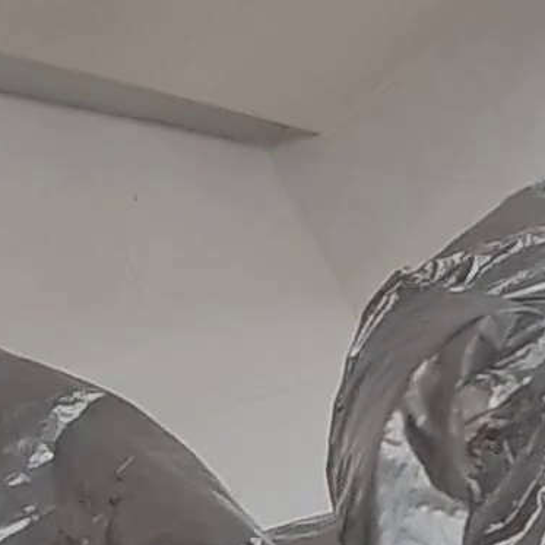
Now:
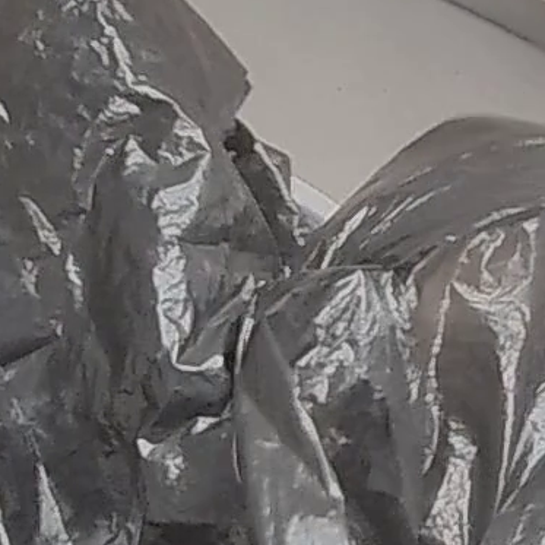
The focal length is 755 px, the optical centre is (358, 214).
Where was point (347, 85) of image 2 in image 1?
[5, 248]
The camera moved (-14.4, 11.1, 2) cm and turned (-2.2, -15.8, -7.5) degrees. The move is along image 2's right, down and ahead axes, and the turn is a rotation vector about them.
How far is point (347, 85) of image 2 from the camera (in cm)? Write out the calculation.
Same point in image 1: (5, 248)
Lens distortion: too large to triangulate
Depth ~ 82.2 cm
